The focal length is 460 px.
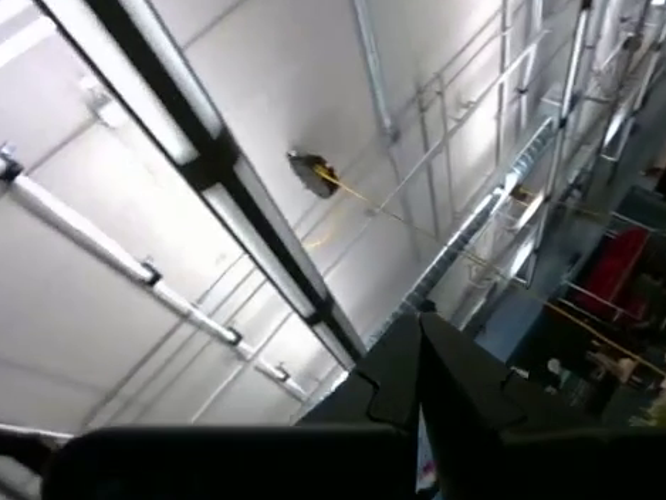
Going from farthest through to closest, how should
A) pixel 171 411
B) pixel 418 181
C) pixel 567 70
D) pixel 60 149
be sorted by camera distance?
pixel 567 70 → pixel 418 181 → pixel 171 411 → pixel 60 149

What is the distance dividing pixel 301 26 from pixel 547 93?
3.161 m

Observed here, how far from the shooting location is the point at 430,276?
4322mm

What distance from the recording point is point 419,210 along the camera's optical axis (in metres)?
3.873

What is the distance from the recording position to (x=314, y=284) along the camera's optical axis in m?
2.064

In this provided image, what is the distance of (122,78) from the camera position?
1142 mm

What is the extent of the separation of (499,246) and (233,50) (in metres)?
3.517

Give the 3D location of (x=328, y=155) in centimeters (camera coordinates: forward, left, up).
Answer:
(279.4, 1.9, 57.0)

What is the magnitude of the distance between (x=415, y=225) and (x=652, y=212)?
2390 millimetres

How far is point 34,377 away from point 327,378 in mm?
2339

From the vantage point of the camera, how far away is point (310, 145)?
8.703 ft

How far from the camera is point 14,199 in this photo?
181.7cm

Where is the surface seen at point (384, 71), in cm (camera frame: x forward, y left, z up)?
(276.6, -31.4, 107.8)

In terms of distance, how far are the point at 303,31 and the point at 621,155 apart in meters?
3.797

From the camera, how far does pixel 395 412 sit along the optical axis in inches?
2.37

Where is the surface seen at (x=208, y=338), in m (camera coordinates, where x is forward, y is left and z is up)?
(2.914, 0.766, -0.551)

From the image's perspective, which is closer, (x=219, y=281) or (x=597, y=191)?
(x=219, y=281)

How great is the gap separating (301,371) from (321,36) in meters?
2.553

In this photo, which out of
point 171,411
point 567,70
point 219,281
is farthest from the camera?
point 567,70

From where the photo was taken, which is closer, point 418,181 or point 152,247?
point 152,247

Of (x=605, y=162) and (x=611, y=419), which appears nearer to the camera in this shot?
(x=611, y=419)

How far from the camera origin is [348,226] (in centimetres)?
326.7

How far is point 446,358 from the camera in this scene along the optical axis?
7.8 cm
